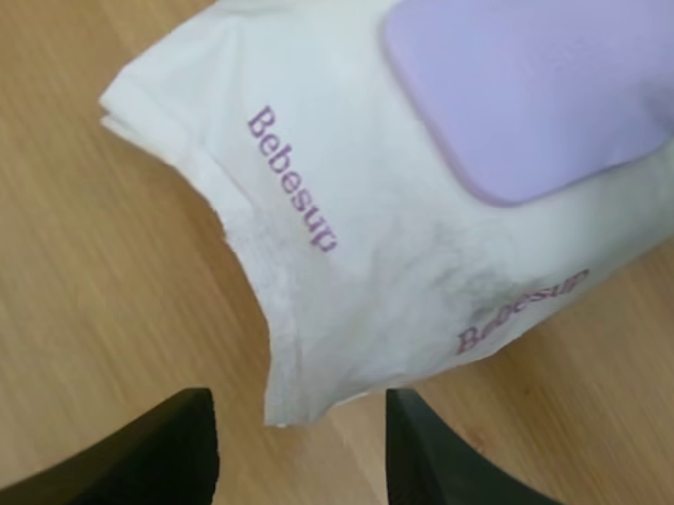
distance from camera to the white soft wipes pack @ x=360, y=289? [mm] 140 millimeters from the camera.
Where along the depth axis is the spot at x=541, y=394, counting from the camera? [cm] That's 20.5 centimeters.
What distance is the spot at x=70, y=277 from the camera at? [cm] It's roughly 17.9 centimeters from the lens.
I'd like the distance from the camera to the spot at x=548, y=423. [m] Roughly 0.202 meters from the viewpoint.
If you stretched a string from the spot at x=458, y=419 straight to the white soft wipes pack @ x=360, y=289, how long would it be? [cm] The distance is about 8.5 centimeters.
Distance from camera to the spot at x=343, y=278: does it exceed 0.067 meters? yes
